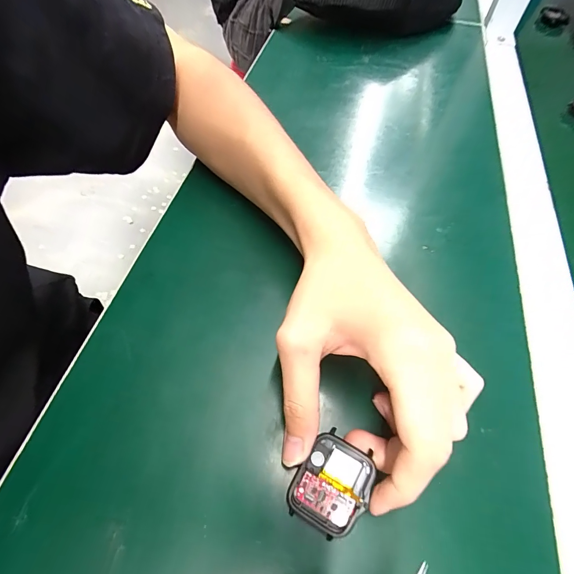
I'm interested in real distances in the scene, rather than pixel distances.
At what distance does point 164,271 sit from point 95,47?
0.507ft

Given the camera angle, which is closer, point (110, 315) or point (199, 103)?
point (110, 315)

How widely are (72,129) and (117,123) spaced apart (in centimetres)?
3.3

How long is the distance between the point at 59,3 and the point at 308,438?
0.975 feet

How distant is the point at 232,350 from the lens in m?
0.216

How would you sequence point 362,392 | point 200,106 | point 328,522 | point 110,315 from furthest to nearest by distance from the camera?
point 200,106, point 110,315, point 362,392, point 328,522

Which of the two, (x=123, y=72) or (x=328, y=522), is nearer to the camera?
(x=328, y=522)

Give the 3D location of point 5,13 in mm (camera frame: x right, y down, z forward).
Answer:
(-151, -145, 190)

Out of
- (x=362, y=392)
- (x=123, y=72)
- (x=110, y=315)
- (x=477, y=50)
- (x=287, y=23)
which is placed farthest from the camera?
(x=287, y=23)

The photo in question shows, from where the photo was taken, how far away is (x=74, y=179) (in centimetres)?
137.6

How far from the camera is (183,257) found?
262 mm

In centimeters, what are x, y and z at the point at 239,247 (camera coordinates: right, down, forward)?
(-3.8, -3.0, 26.7)

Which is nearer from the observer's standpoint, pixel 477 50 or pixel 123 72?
pixel 123 72

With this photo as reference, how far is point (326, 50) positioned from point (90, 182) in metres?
1.247

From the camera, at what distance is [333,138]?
0.350 meters

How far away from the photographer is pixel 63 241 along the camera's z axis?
1.203 metres

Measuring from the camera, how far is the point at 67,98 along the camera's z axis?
0.223 metres

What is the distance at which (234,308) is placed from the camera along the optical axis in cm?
23.6

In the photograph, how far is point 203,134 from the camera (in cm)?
29.1

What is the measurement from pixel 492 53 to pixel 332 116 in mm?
328

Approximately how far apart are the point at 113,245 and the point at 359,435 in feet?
4.155

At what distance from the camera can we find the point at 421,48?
49.3cm

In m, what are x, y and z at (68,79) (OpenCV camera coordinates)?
(-0.140, -0.132, 0.224)
